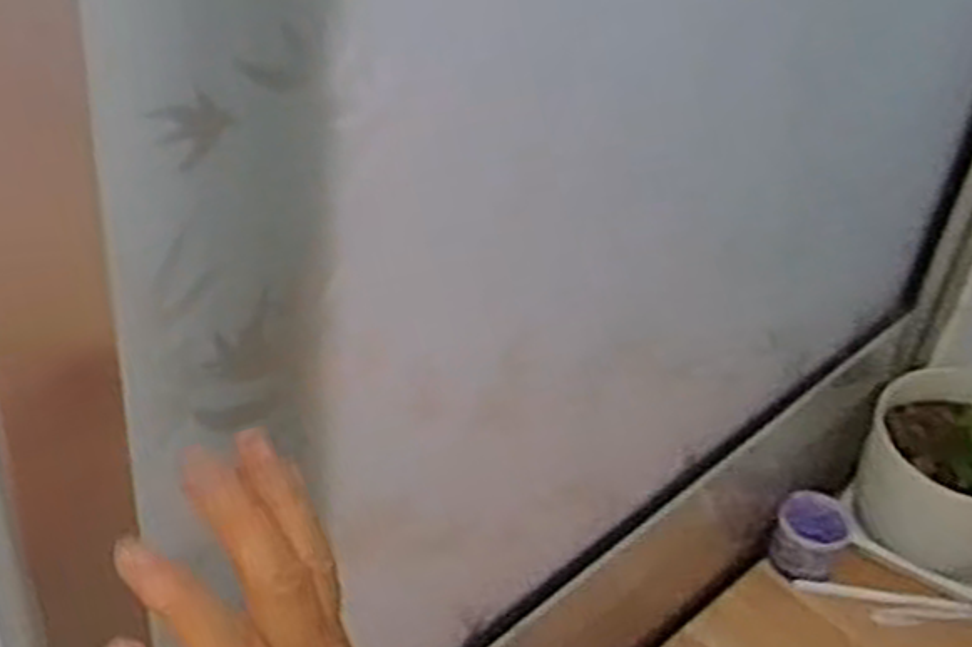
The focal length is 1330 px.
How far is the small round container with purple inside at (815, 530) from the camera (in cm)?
101.0
